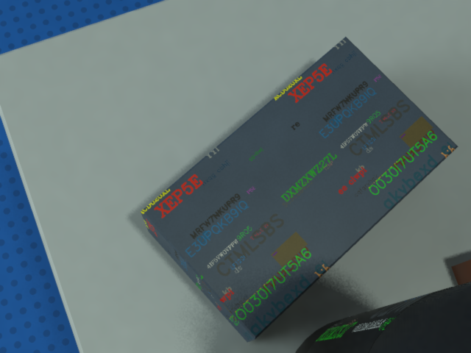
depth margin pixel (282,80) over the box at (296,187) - 6.6 cm
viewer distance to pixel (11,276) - 101.9 cm
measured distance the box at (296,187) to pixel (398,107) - 6.1 cm
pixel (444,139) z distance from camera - 30.4 cm
